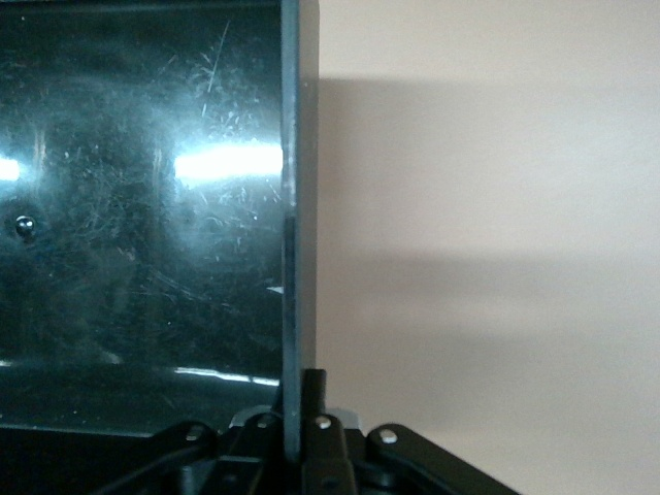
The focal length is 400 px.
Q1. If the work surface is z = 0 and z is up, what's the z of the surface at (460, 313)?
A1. About 0.0 centimeters

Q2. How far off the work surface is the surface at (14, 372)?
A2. About 8.8 centimeters

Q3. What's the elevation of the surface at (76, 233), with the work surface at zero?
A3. About 9.2 centimeters

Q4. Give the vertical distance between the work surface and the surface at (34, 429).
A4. About 9.2 centimeters

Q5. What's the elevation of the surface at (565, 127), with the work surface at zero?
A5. About 0.0 centimeters

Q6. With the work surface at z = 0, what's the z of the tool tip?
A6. About 14.1 centimeters

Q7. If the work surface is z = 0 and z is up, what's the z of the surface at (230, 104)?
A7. About 10.0 centimeters

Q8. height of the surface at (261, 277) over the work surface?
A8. About 9.8 centimeters

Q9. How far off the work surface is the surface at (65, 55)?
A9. About 9.4 centimeters

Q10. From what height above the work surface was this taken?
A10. About 29.8 centimeters

